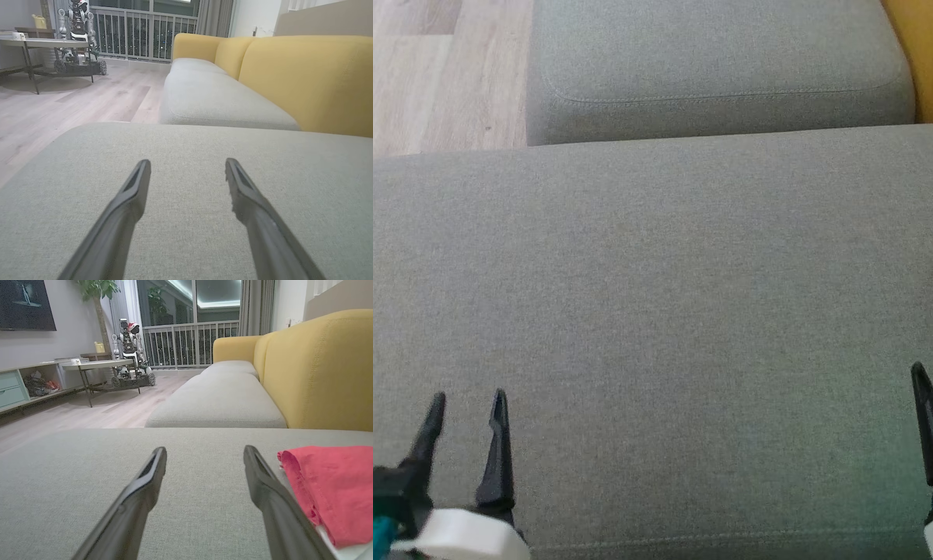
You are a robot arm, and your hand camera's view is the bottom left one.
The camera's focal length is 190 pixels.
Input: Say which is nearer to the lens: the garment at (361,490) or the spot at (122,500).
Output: spot at (122,500)
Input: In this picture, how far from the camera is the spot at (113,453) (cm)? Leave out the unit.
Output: 42.6
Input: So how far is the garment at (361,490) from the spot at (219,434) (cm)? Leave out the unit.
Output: 30.3
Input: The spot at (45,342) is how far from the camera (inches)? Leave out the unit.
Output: 105.0
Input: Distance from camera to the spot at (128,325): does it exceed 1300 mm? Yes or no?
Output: Yes
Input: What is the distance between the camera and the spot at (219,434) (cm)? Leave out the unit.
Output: 47.2
